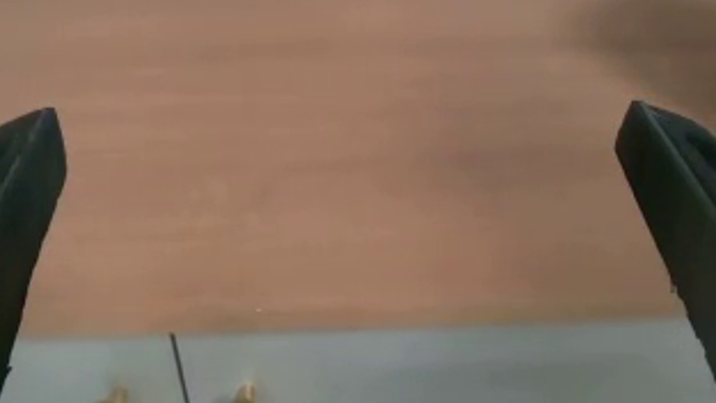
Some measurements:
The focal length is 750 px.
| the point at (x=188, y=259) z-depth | 40.8 cm |
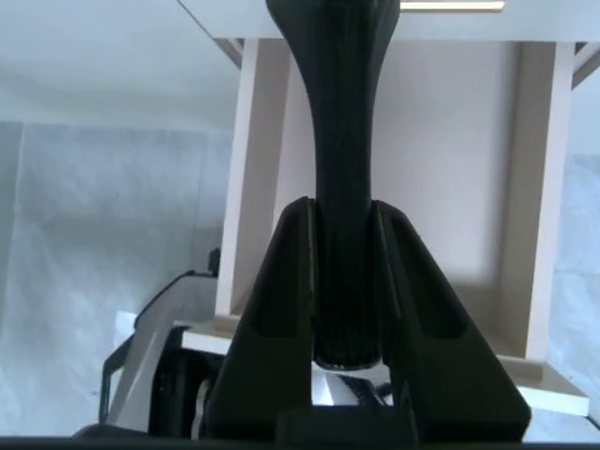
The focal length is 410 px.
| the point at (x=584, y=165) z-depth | 82.8 cm |
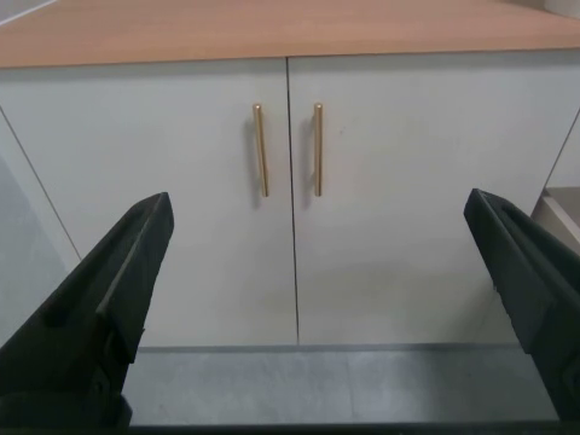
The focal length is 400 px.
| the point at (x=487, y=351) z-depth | 102.0 cm |
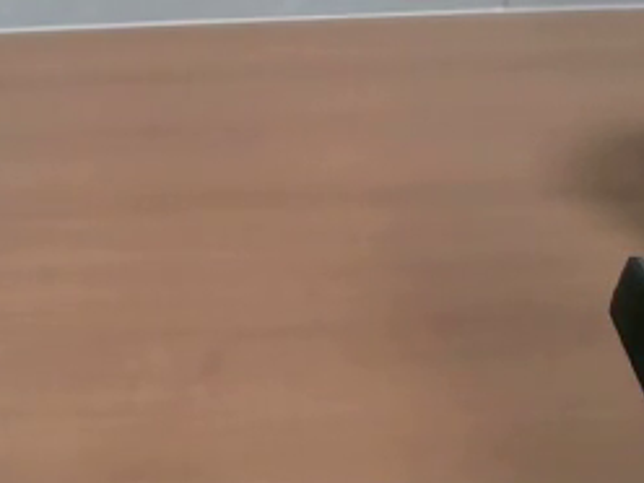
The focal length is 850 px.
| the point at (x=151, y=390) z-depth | 42.4 cm |
